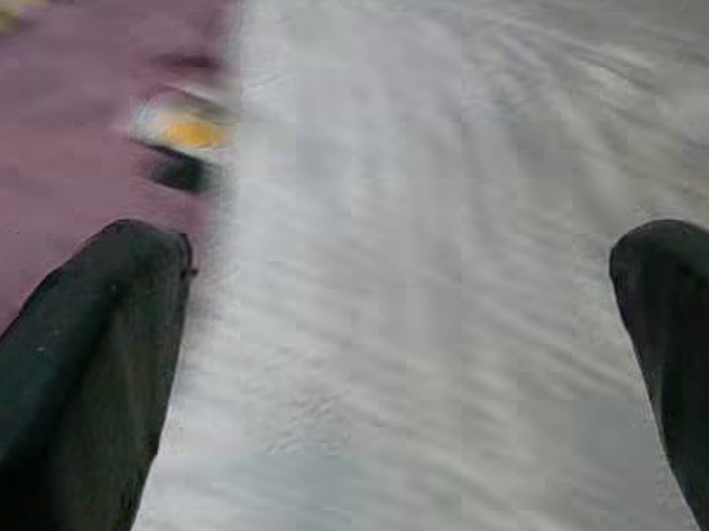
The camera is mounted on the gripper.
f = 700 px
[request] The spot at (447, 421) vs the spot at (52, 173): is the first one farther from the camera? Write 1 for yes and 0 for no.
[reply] 0
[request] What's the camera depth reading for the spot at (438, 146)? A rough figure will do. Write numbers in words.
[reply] Fifty-eight centimetres.
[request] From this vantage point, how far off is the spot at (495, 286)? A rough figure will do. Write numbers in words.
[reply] Forty-seven centimetres.
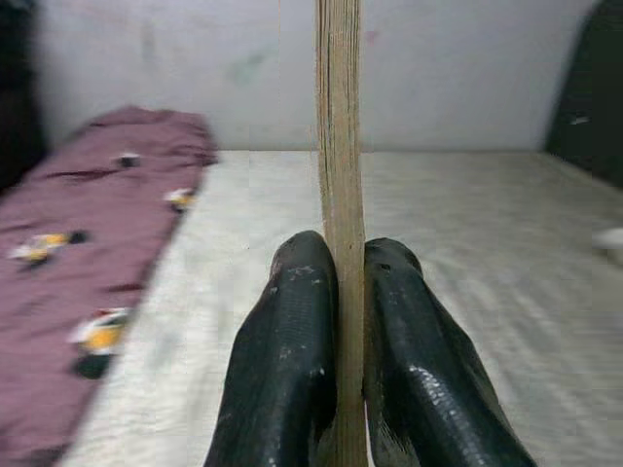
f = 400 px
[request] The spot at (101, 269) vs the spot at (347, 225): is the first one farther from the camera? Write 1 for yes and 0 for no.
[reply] 1
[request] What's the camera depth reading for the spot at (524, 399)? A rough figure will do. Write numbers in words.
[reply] Fifty-two centimetres.
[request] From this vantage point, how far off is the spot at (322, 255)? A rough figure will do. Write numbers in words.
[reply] Eight centimetres.
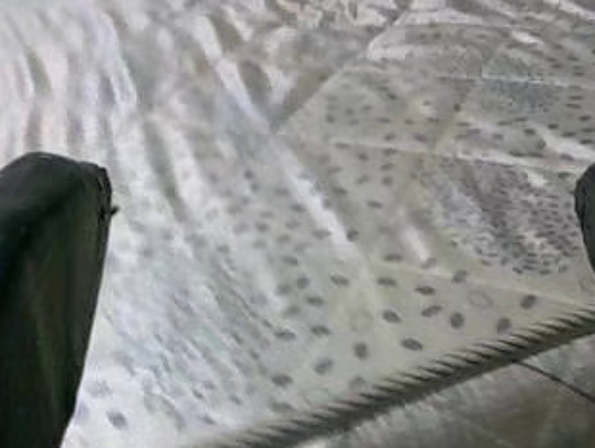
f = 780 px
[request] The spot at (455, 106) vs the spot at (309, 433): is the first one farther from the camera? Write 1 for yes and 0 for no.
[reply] 1
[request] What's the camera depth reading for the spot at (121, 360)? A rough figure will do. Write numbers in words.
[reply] Thirty-two centimetres.
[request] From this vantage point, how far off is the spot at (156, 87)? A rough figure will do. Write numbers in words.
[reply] Fifty-four centimetres.
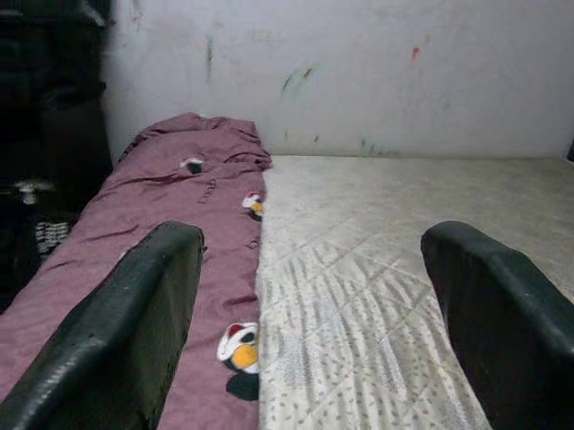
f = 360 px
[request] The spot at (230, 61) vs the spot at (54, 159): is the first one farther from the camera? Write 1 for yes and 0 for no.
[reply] 1
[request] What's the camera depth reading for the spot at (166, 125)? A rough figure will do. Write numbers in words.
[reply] One hundred twenty-eight centimetres.
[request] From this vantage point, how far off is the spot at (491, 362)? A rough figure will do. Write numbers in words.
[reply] Seven centimetres.
